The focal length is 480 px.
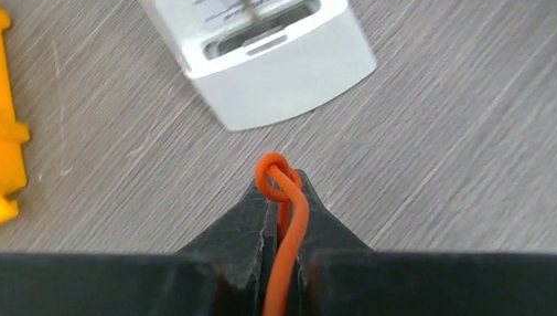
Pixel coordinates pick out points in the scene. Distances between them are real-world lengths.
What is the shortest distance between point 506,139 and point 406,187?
0.06 m

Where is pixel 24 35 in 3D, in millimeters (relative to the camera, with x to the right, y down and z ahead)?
(-177, -85, 331)

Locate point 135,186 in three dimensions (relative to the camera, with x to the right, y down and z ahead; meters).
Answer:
(-0.084, 0.016, 0.284)

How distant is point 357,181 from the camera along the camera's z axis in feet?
0.82

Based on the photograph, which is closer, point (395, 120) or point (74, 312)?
point (74, 312)

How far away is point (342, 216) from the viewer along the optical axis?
0.818 feet

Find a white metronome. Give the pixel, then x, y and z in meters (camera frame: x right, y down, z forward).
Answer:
[263, 48], at (-0.007, -0.048, 0.206)

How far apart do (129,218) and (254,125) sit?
0.299 ft

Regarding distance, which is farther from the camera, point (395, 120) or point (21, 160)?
point (21, 160)

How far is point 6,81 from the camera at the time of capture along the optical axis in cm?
31.7

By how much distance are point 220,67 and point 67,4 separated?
0.18 metres

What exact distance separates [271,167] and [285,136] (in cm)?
12.8

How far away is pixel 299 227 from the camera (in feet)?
0.32

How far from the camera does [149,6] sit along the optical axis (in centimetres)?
18.8

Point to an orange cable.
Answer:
(298, 229)

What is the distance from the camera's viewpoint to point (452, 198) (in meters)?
0.24

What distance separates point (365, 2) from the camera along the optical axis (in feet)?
0.89

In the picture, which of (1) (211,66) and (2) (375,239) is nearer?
(1) (211,66)

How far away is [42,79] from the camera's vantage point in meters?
0.32
